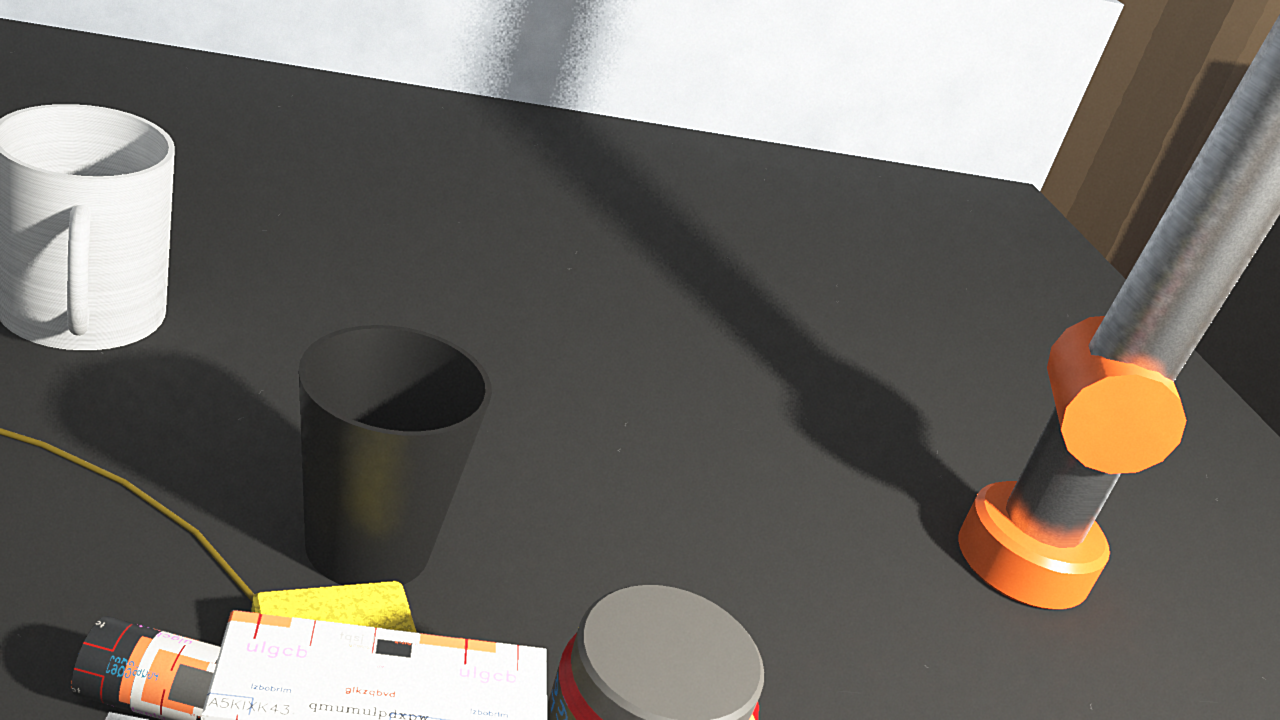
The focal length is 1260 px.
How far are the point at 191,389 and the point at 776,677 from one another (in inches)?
13.97

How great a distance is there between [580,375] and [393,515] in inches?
9.99

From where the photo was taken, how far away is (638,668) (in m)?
0.455

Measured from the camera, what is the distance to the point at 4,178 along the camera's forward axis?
0.657 metres

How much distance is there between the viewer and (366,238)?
0.889m

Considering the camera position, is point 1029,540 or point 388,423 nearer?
point 388,423

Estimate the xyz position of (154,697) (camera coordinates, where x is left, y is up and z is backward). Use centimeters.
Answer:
(19.2, -13.3, -49.8)

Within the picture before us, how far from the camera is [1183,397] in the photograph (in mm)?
993

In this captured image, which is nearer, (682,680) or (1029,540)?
(682,680)

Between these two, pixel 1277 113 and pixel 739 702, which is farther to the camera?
pixel 1277 113

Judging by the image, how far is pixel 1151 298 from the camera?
0.637 meters

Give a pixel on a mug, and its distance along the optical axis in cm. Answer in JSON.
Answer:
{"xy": [83, 225], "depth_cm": 64.3}

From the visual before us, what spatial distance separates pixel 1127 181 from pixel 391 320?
2370mm

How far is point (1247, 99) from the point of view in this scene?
1.937 ft

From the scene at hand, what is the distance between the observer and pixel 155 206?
0.690 metres

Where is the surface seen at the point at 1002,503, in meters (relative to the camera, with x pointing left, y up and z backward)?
(-0.212, -0.084, -0.737)

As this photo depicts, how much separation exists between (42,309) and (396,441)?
0.273 m

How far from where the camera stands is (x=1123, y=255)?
2.845 m
